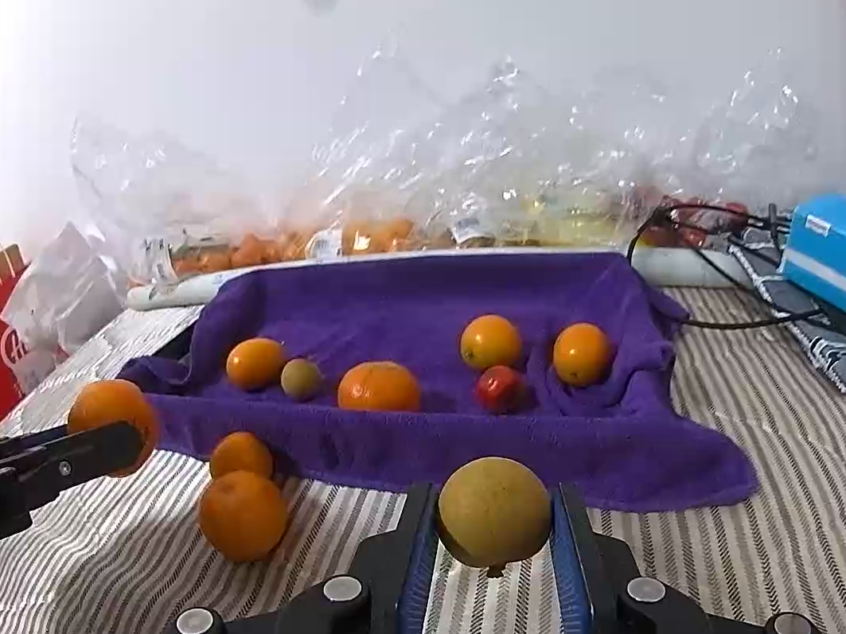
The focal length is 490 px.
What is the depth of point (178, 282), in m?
0.47
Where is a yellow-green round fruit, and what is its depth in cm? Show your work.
Position in the image: (495, 511)
Opposite edges: (442, 540), (544, 486)
Span in the image = √((544 − 442)² + (540 − 486)²) = 115 px
Real span ≈ 2.6 cm
Depth = focal length × real span / span in the image = 490 × 2.6 / 115 = 11.1 cm
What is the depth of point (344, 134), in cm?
46.5
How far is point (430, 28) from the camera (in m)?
0.44
